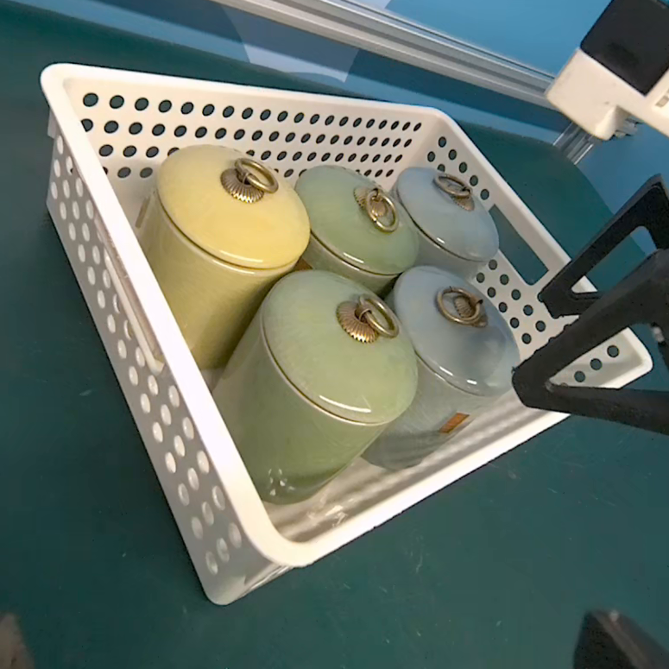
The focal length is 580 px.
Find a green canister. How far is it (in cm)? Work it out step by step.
Location: (315, 382)
Opposite edges: (250, 325), (368, 445)
Size in pixels = sqrt((368 - 250)**2 + (445 - 325)**2) = 168 px
Real size ~ 6.9 cm
Distance = focal length * real size / size in pixels = 580 * 6.9 / 168 = 23.8 cm
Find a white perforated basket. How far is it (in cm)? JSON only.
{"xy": [125, 116], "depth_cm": 32.2}
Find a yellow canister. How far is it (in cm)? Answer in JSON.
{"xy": [223, 220], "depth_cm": 25.9}
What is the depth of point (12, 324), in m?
0.279
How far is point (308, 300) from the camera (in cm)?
25.0
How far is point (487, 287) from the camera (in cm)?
47.5
